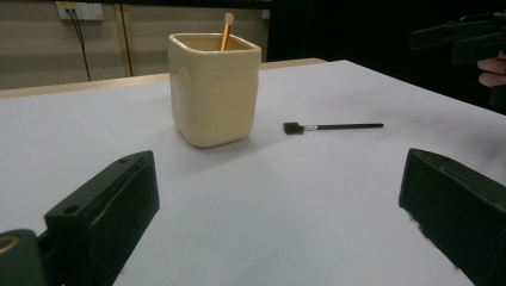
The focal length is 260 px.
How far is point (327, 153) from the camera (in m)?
0.317
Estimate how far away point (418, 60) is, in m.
1.051
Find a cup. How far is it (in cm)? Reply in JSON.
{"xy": [213, 78], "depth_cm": 24.8}
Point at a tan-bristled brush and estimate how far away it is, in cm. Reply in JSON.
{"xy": [229, 17], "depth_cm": 30.7}
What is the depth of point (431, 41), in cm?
34.9
